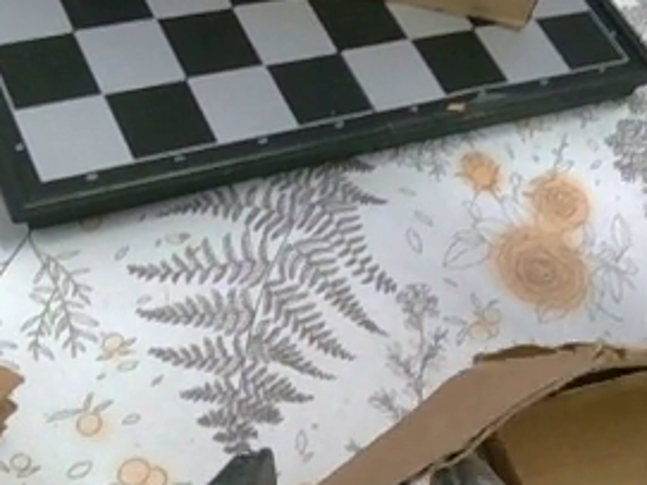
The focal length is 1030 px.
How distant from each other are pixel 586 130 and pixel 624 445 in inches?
13.66

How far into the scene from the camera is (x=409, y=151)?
0.465m

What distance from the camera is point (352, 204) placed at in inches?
17.30

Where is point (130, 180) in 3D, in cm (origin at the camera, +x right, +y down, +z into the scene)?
(-7.2, -2.2, 39.7)

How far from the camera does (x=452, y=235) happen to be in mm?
441

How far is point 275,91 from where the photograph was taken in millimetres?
441

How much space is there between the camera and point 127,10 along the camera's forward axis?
450 millimetres

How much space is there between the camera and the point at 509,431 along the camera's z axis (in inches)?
6.63

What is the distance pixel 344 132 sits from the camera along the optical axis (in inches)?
17.14

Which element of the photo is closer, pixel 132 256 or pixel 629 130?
pixel 132 256

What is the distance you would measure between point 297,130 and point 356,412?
0.122 m

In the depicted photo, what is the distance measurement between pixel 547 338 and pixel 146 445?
0.555 feet

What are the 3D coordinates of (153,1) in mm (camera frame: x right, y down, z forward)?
(-72, -102, 457)

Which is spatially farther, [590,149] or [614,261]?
[590,149]

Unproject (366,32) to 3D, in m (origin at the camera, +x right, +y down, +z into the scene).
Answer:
(0.020, -0.093, 0.474)

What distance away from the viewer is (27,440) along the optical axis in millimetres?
348

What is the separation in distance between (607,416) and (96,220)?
274 millimetres

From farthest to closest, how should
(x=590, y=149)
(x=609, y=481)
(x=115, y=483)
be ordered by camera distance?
(x=590, y=149) > (x=115, y=483) > (x=609, y=481)

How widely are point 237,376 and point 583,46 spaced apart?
24.5cm

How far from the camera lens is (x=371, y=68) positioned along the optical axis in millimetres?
461

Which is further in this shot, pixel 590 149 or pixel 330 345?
pixel 590 149

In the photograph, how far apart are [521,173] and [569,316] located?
7.7cm

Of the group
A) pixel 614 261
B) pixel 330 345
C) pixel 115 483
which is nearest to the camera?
pixel 115 483
